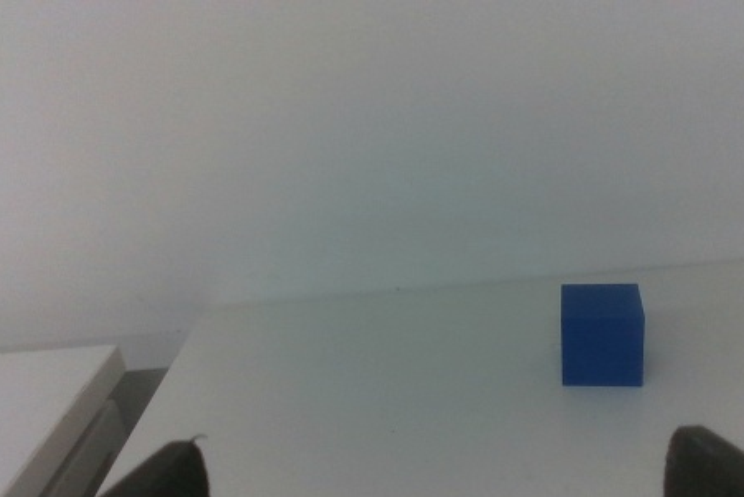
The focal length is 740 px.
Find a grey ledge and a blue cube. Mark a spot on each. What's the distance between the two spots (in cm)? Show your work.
Grey ledge: pixel (15, 431), depth: about 51.3 cm
Blue cube: pixel (602, 334), depth: about 47.1 cm
Difference in the image plane: about 39.8 cm
Depth difference = 51.3 - 47.1 = 4.2 cm
Distance = sqrt(difference in the image plane^2 + depth difference^2) = sqrt(39.8^2 + 4.2^2) = 40.0 cm
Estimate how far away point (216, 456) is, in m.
0.468
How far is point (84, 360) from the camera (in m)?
0.600
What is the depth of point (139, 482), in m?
0.099
